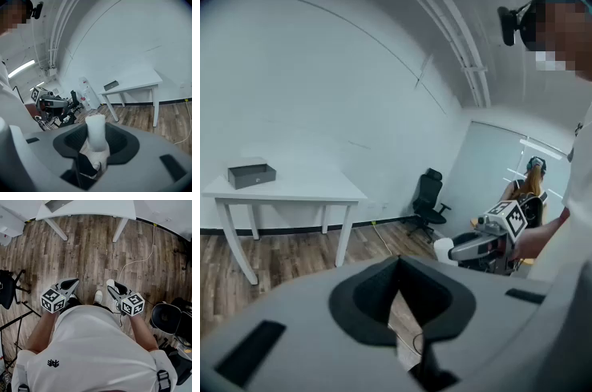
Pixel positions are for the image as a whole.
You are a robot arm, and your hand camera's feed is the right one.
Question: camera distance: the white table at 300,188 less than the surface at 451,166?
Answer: Yes

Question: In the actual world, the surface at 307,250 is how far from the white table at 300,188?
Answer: 0.79 meters

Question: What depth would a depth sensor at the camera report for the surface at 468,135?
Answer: 1.81 meters

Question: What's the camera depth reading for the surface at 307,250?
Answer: 0.98 meters

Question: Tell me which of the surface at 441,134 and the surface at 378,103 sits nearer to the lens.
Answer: The surface at 378,103

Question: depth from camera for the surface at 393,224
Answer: 2.08 meters

